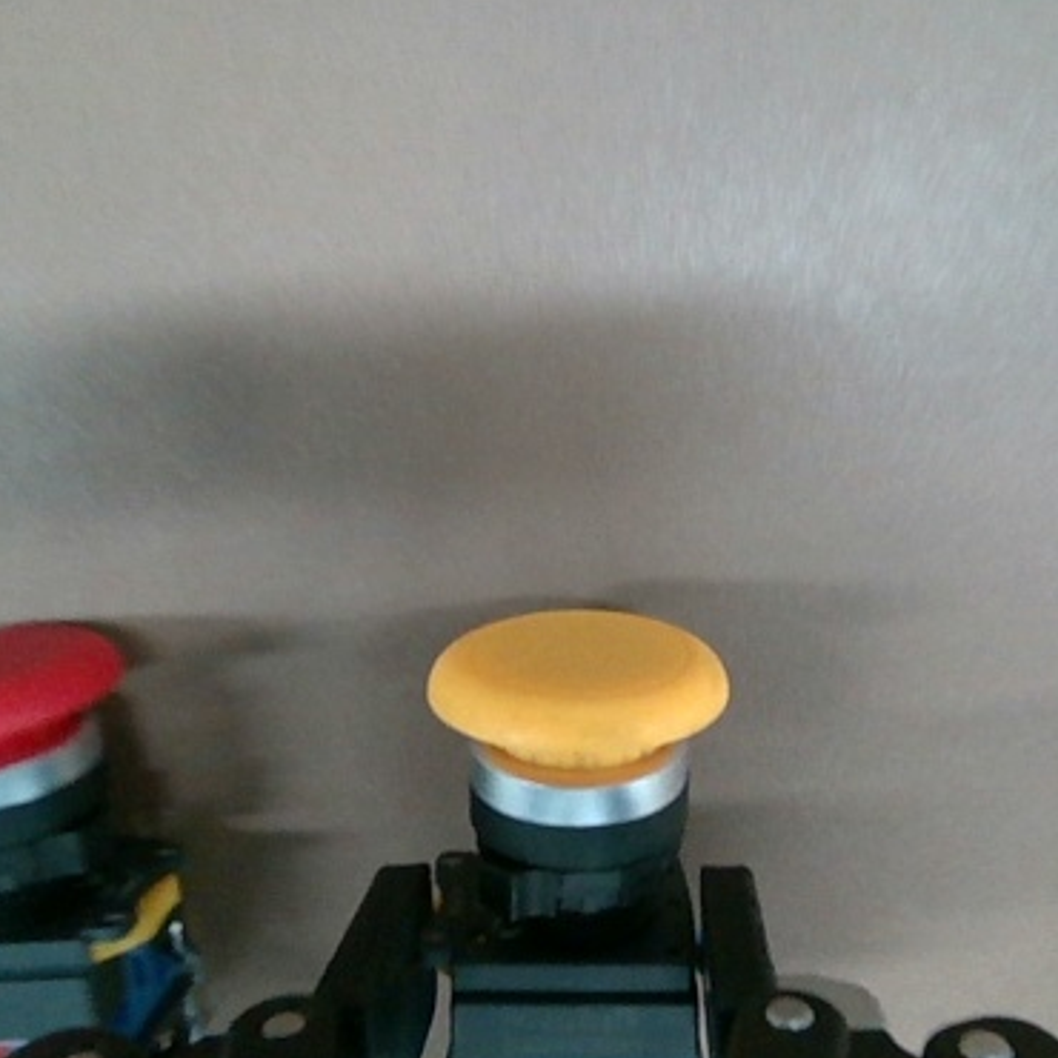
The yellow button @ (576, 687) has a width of 4.0 centimetres.
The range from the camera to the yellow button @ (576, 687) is 14.5 centimetres.
